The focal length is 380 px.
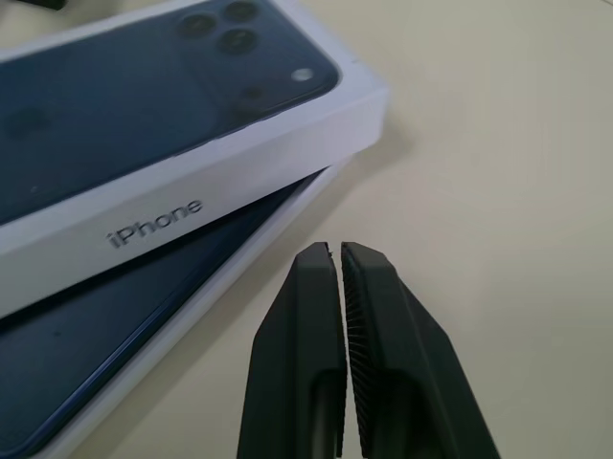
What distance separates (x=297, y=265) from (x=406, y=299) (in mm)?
23

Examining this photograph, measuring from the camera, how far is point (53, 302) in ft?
0.358

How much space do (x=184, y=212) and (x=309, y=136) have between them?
4.6 cm

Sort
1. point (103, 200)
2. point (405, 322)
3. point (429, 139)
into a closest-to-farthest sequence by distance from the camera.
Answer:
point (405, 322) < point (103, 200) < point (429, 139)

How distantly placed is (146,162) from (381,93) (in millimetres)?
74

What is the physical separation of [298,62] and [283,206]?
0.049 meters

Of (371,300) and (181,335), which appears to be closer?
(371,300)

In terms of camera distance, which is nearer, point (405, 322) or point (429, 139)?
point (405, 322)

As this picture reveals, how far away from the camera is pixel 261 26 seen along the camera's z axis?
0.443ft

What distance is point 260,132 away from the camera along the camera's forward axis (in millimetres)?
113

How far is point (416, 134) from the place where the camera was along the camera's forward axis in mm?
157

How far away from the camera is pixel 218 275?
0.380 feet

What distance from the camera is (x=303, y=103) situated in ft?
0.390

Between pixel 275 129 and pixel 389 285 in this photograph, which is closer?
pixel 389 285

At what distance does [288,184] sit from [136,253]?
0.176 feet

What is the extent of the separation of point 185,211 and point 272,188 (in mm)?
30

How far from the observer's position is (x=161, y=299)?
110 mm

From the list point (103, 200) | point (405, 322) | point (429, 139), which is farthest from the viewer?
point (429, 139)

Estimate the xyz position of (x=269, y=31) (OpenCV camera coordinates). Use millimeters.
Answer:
(-11, -70, 133)

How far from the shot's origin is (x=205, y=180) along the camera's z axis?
0.358ft

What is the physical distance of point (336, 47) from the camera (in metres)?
0.135

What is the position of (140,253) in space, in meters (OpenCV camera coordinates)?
(-0.050, 0.008, 0.118)

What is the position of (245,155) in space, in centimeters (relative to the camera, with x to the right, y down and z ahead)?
(-1.6, -2.2, 11.1)
